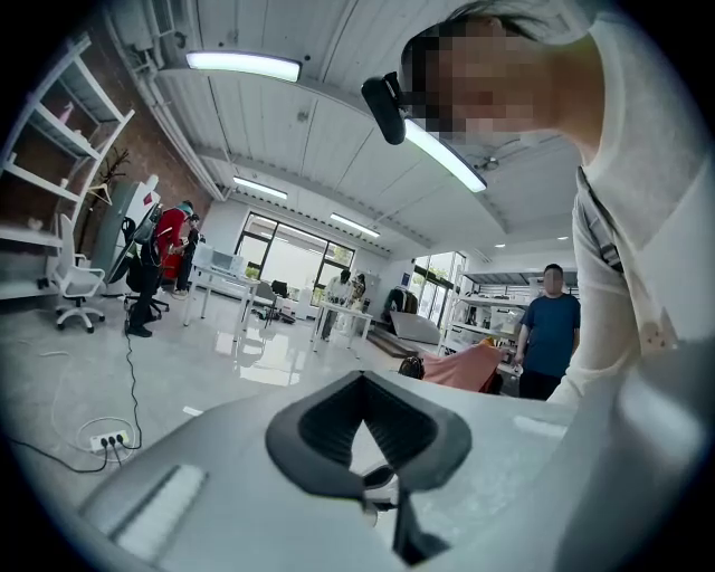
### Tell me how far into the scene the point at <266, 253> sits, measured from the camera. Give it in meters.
Approximately 4.555 meters.

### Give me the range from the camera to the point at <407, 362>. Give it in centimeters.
Its depth is about 204.4 centimeters.

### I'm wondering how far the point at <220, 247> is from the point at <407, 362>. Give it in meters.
They're about 5.250 meters apart.

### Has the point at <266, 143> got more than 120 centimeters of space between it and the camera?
Yes.

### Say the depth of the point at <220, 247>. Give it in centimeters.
That's 381.7 centimeters.

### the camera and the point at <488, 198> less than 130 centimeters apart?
No.

